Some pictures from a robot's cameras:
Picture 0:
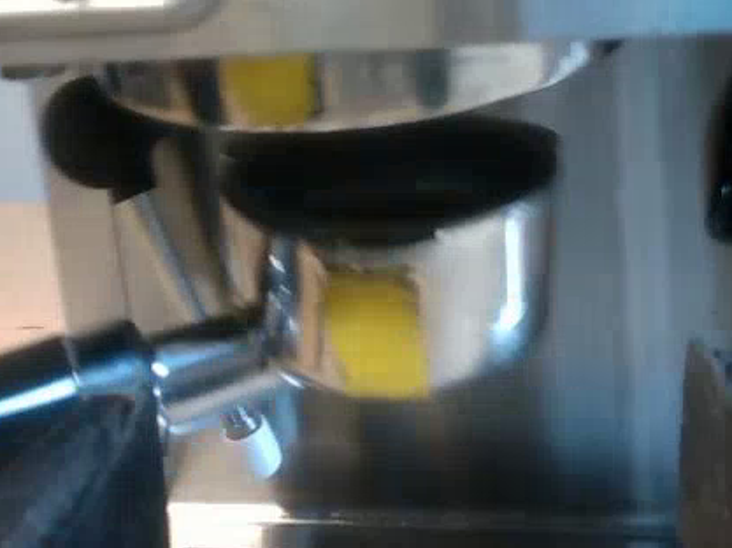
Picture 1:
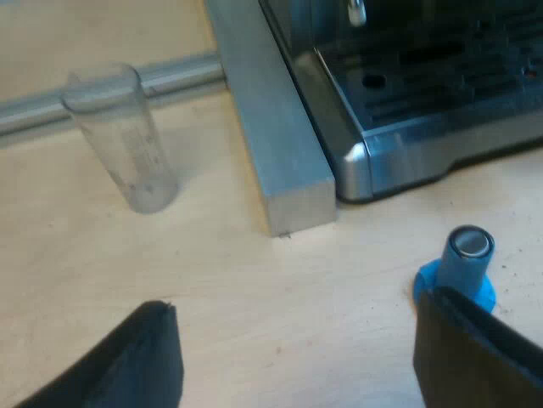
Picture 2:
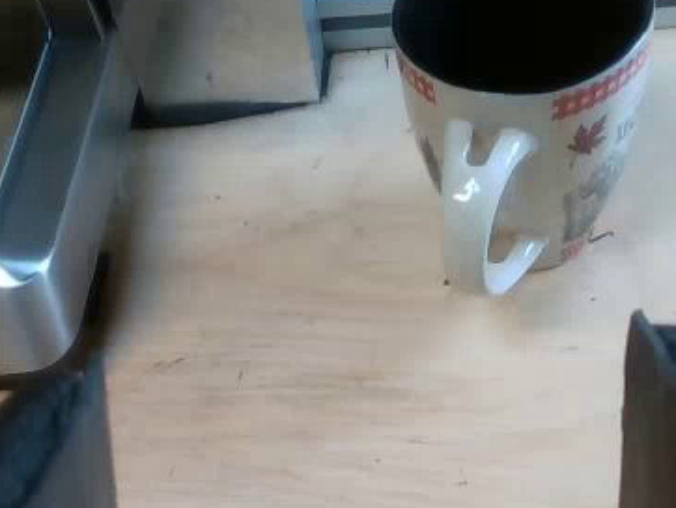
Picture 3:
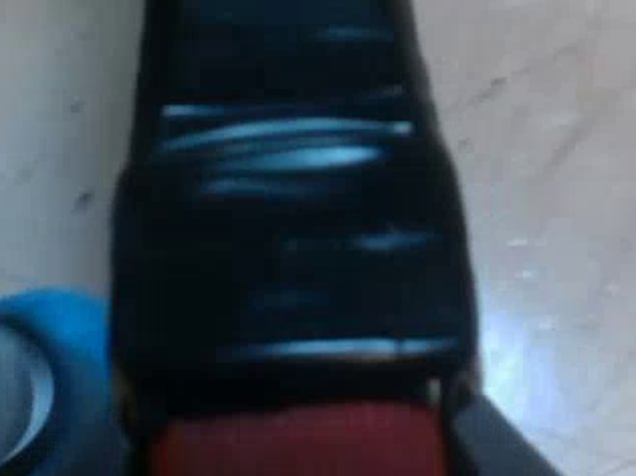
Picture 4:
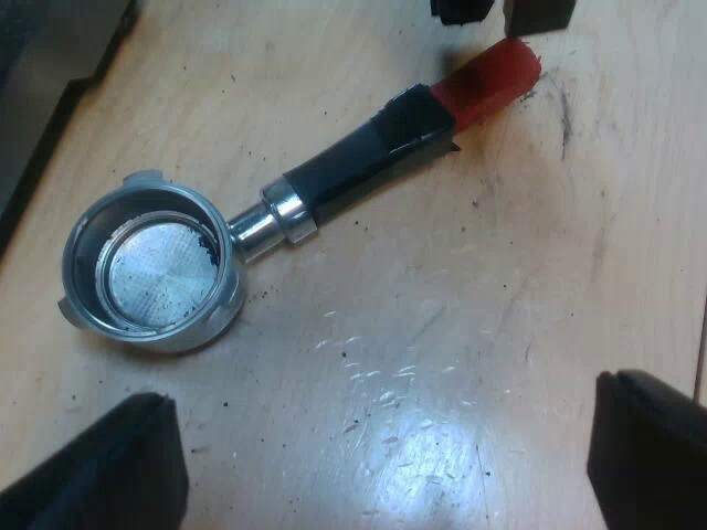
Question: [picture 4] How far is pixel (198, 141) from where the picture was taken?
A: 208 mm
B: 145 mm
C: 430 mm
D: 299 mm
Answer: D

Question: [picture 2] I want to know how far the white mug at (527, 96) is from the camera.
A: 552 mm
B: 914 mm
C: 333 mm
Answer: C

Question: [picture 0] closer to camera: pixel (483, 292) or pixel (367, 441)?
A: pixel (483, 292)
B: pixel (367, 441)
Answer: A

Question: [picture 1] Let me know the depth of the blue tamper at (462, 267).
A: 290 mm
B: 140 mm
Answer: A

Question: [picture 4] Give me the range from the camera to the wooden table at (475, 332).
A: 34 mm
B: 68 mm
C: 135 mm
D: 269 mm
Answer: D

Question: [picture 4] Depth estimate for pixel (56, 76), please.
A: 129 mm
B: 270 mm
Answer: B

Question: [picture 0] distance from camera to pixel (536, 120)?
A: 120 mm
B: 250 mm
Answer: B

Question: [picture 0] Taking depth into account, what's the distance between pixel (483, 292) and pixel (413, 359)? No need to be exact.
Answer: 17 mm

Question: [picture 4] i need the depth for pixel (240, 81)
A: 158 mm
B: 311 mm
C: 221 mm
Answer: B

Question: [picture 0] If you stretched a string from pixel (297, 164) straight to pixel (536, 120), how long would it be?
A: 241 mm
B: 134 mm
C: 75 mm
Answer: C

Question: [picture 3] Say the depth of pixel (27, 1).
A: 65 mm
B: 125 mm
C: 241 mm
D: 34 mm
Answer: C

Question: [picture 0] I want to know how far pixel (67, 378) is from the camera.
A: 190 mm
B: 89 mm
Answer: A

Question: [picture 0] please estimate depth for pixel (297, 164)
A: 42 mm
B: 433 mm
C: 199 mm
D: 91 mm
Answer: C

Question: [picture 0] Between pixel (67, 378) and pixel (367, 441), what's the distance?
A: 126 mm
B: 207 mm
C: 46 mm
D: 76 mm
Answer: A

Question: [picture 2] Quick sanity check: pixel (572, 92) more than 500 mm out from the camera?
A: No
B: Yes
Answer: A

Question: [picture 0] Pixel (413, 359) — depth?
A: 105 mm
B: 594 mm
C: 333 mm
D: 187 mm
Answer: D

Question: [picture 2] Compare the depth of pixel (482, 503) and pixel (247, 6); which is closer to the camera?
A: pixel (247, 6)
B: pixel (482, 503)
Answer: B

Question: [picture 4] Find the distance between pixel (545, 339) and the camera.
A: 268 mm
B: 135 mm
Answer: A

